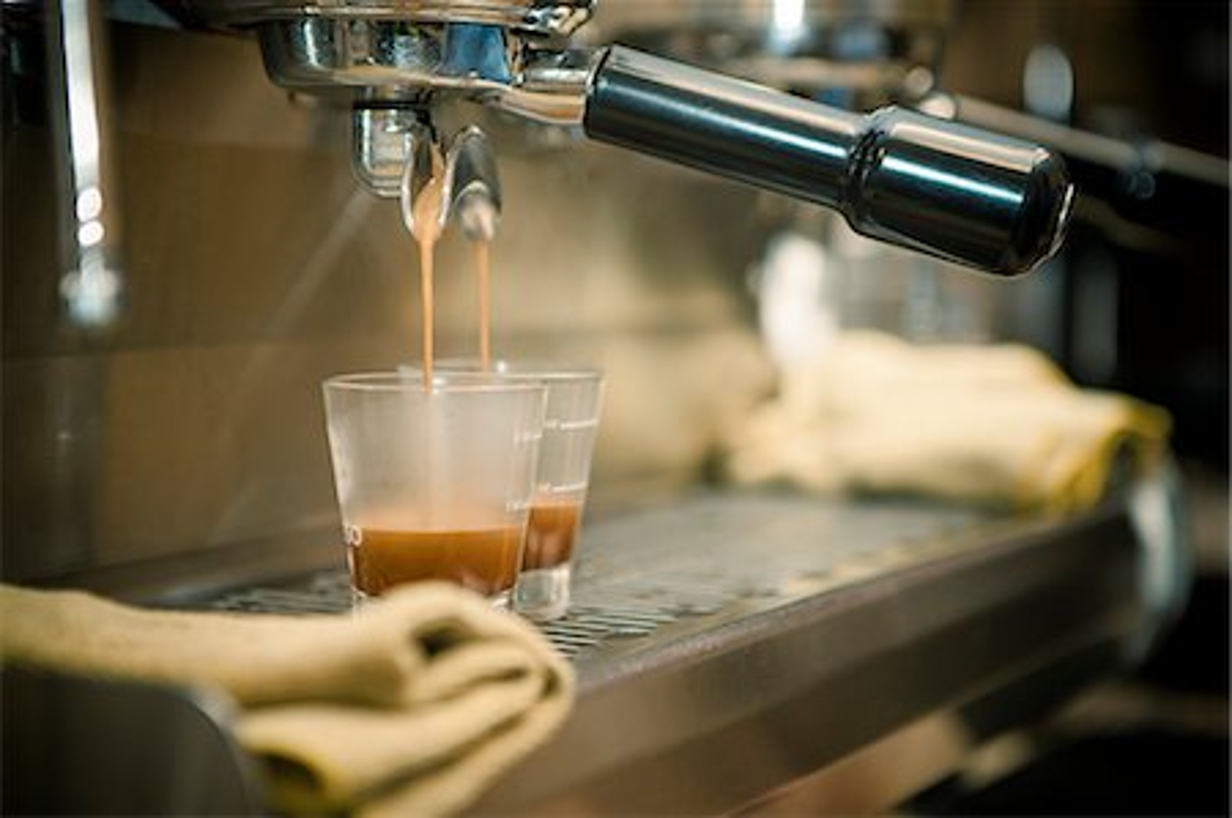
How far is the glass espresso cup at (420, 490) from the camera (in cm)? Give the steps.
Endpoints: (494, 374), (494, 602)
Physical size ≈ 7.5 cm
Size in pixels = 602 - 374 = 228 px
Focal length ≈ 1920 px
Distance from the camera = focal length × physical size / size in pixels = 1920 × 7.5 / 228 = 63.2 cm
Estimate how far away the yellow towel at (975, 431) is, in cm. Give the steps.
Endpoints: (741, 417), (1163, 453)
Physical size ≈ 26.0 cm
Size in pixels = √((1163 - 741)² + (453 - 417)²) = 424 px
Distance from the camera = focal length × physical size / size in pixels = 1920 × 26.0 / 424 = 117.7 cm
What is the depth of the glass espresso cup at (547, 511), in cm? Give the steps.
Endpoints: (542, 363), (522, 614)
Physical size ≈ 9.7 cm
Size in pixels = √((542 - 522)² + (614 - 363)²) = 252 px
Distance from the camera = focal length × physical size / size in pixels = 1920 × 9.7 / 252 = 73.9 cm
